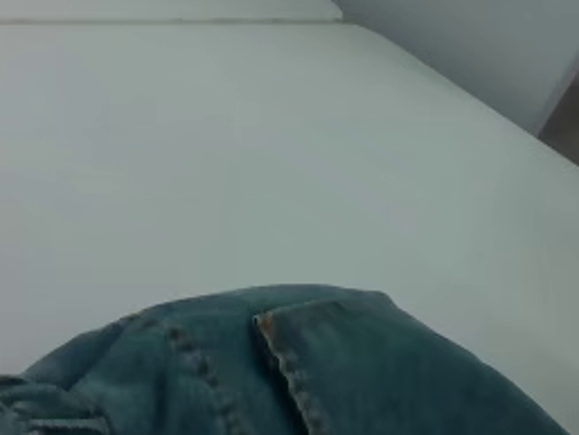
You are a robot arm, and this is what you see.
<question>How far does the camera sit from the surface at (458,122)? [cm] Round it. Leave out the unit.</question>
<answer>85</answer>
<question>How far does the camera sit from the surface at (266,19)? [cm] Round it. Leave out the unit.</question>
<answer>85</answer>
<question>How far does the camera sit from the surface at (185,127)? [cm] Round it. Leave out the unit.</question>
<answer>64</answer>
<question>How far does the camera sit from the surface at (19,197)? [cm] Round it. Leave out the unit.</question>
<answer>51</answer>
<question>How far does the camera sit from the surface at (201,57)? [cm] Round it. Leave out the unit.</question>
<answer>74</answer>
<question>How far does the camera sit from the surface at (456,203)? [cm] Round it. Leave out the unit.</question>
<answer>72</answer>
